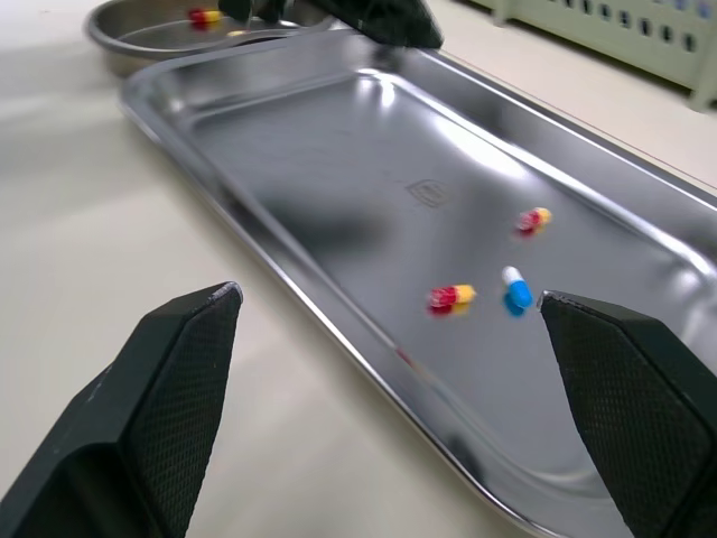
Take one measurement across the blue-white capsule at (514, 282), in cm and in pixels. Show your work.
Actual size ~ 2.1 cm
Endpoints: (506, 266), (527, 308)
Size in the image = sqrt((527 - 506)**2 + (308 - 266)**2) = 47 px
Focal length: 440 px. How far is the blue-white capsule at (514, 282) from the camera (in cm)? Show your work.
Depth = focal length * actual size / size in the image = 440 * 2.1 / 47 = 19.7 cm
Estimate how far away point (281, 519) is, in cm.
12.3
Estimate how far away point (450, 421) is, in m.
0.124
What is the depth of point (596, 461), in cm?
7.9
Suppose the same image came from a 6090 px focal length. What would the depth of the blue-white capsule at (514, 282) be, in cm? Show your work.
Depth = focal length * actual size / size in the image = 6090 * 2.1 / 47 = 272.1 cm
